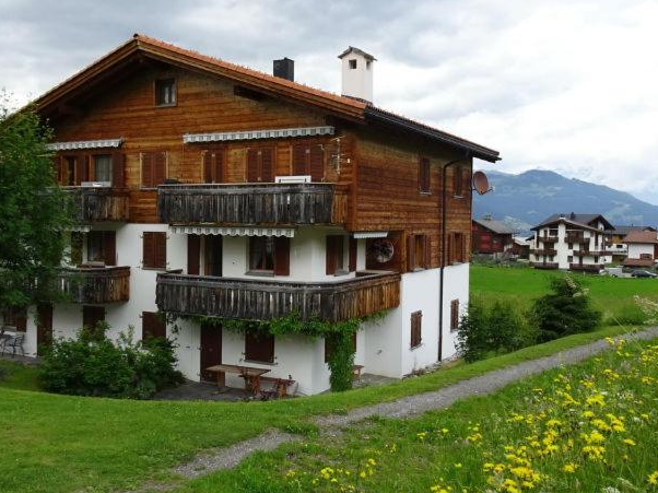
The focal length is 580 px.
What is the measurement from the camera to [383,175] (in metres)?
20.3

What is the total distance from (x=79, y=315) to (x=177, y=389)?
20.4 ft

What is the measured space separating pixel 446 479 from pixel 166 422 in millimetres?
6667

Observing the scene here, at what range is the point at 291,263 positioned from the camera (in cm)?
1921

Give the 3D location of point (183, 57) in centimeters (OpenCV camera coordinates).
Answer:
(-505, -655, 2002)

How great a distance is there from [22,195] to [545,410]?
50.2 ft

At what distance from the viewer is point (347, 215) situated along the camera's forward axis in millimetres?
18338

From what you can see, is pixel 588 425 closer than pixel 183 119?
Yes

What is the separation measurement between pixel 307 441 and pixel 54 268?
1162 centimetres

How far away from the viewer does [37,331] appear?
24.2 metres

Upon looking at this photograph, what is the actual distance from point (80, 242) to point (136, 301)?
11.7ft

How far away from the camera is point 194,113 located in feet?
69.5

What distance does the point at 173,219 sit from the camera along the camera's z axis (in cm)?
1965

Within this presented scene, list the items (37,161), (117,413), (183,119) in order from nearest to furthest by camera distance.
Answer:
1. (117,413)
2. (37,161)
3. (183,119)

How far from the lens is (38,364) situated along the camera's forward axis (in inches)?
876

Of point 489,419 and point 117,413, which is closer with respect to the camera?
point 489,419

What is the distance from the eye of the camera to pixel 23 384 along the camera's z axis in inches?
769

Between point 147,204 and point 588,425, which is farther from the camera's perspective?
point 147,204

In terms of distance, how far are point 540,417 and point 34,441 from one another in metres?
8.30

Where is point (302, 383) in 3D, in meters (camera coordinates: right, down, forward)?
(-0.87, 4.41, 18.73)

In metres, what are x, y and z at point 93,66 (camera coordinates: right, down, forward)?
(-8.77, -6.72, 21.53)

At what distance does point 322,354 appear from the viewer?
19.0 m

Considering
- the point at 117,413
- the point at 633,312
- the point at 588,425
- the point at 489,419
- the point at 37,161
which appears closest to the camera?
the point at 588,425
